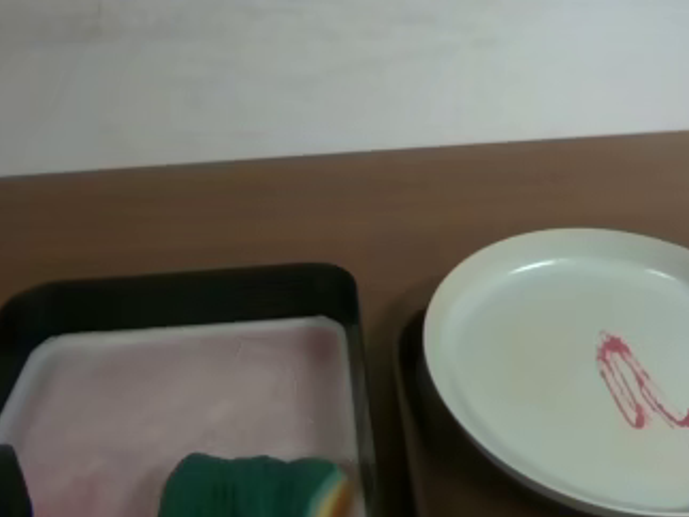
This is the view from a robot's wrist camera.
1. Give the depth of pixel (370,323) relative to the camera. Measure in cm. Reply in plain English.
The depth is 40.5 centimetres.
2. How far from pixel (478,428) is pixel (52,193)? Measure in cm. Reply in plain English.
They're about 42.2 centimetres apart.
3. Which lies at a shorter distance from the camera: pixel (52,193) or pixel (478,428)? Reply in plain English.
The closer one is pixel (478,428).
